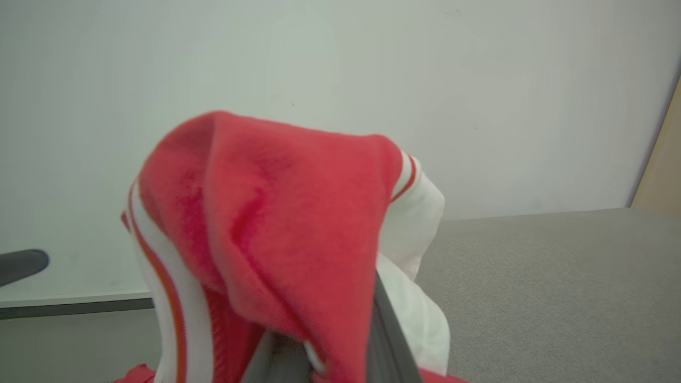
Input: Report the depth value at the spot at pixel (121,360). Report lengths in cm. Roughly is fine. Leave out the unit.
Output: 62
Input: How far would I have to move to get from the spot at pixel (116,310) to the spot at pixel (465,88) in a straight line? Report lengths in cm. Roughly is fine. Leave out the unit.
Output: 124
Input: Give me the depth of the spot at pixel (116,310). Report lengths in cm. Roughly is fine. Leave out the unit.
Output: 77
Input: From where this photo was taken, how far away is the spot at pixel (465,88)? Report lengths in cm. Roughly is fine. Leave out the unit.
Output: 73
Input: please estimate depth for the spot at pixel (458,359)
Report lengths in cm. Roughly is fine. Leave out the unit.
Output: 26
Input: Estimate the camera's range to the spot at pixel (548,331). Report lengths in cm. Roughly is fine. Leave out the unit.
Output: 28
